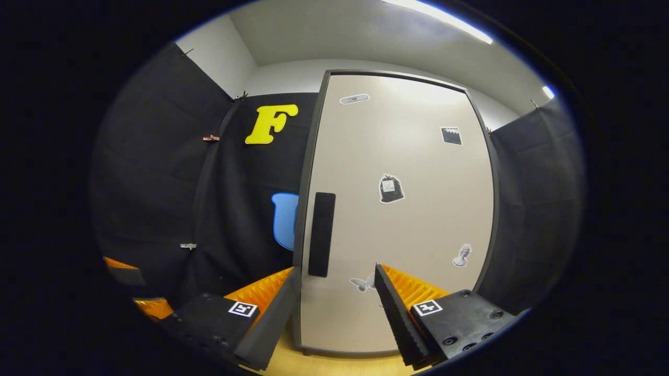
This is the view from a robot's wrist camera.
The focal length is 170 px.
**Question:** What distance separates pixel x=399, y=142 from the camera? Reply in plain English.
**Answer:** Close to 246 millimetres.

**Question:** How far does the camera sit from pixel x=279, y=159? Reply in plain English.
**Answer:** Pixel x=279, y=159 sits about 774 millimetres away.

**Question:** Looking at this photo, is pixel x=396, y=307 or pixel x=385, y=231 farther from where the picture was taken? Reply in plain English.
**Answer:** Pixel x=385, y=231 is farther.

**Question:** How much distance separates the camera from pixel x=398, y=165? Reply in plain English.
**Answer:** I'd say 240 millimetres.

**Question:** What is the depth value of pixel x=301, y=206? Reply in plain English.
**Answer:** That's 241 millimetres.

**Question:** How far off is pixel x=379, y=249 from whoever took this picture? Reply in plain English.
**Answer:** Estimated at 220 millimetres.

